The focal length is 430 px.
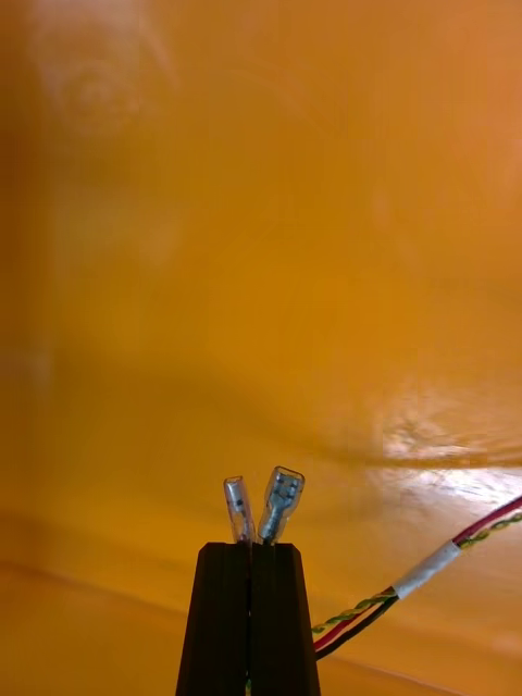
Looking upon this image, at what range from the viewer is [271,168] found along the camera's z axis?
109 millimetres

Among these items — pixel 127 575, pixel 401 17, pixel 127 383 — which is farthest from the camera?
pixel 127 575

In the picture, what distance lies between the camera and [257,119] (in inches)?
4.10

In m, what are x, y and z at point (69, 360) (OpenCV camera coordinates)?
(-0.063, 0.004, 0.148)

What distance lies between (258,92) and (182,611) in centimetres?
22.2

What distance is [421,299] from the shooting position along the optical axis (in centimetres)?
11.9

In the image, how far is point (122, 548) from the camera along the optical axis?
0.634 ft

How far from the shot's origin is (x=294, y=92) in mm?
100

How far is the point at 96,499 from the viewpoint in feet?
0.59

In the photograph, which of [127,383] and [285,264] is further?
[127,383]

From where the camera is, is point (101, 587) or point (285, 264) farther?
point (101, 587)

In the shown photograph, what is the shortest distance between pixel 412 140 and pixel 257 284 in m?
0.05

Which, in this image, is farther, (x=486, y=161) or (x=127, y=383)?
(x=127, y=383)

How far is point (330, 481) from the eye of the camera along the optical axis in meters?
0.15

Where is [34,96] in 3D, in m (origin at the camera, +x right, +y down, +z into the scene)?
(-0.056, -0.065, 0.109)

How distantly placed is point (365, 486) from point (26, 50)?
16.4 centimetres

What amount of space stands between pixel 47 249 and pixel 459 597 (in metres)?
0.20

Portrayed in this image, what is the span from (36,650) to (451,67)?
0.844 feet

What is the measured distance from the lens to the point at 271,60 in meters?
0.10

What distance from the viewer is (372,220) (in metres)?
0.11

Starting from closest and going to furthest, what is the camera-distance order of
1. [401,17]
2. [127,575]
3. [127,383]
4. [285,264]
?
[401,17] < [285,264] < [127,383] < [127,575]

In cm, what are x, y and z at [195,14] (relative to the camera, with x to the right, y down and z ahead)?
(-1.3, -7.5, 9.6)

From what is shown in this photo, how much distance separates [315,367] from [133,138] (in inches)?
3.24
